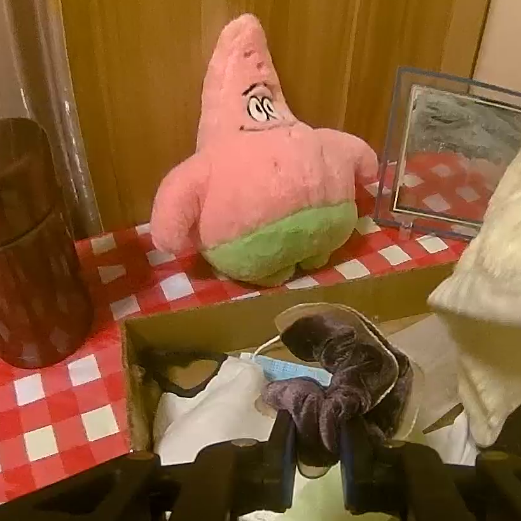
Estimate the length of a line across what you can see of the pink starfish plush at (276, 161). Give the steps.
Real size ≈ 16.2 cm
Edge pixels: (197, 129), (356, 194)
Size in the image = sqrt((356 - 197)^2 + (194 - 129)^2) = 172 px
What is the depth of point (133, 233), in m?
0.493
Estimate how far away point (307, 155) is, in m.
0.390
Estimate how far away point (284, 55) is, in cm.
44.8
